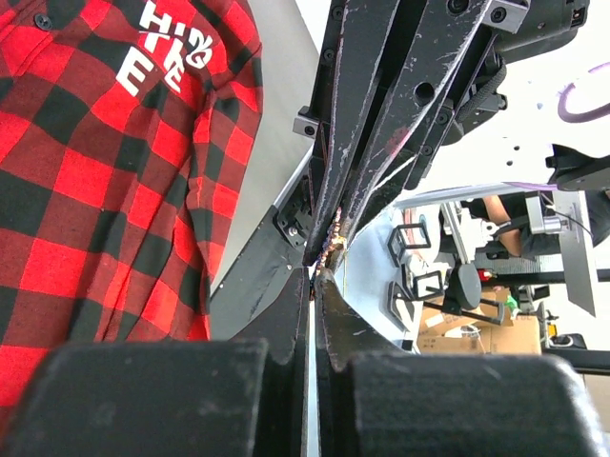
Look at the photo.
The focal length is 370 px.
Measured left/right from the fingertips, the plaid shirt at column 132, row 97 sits 17.0 cm to the left.
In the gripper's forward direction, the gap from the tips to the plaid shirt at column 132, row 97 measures 23.3 cm.
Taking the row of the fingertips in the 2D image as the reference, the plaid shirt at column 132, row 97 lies above it.
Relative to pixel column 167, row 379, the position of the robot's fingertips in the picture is higher.
